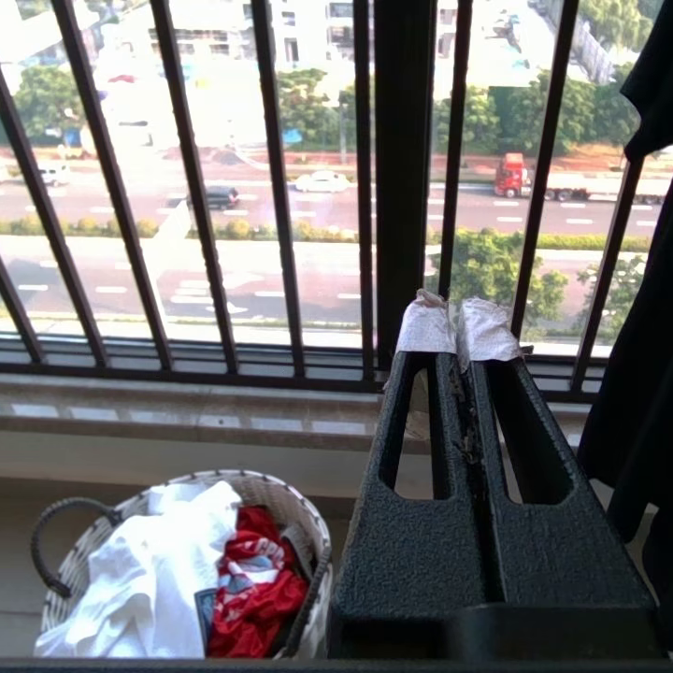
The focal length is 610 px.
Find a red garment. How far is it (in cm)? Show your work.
Location: (260, 594)
Opposite edges: (220, 579), (306, 592)
Apparent size = √((306 - 220)² + (592 - 579)²) = 87 px
Actual size ≈ 12.1 cm
Depth = focal length × actual size / apparent size = 610 × 12.1 / 87 = 84.8 cm
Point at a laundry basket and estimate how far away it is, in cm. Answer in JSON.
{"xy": [264, 492], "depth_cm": 100.3}
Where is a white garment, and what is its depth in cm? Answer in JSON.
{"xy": [151, 566], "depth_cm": 80.3}
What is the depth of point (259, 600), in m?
0.818
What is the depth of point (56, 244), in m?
1.063
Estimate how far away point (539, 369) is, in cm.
124.5
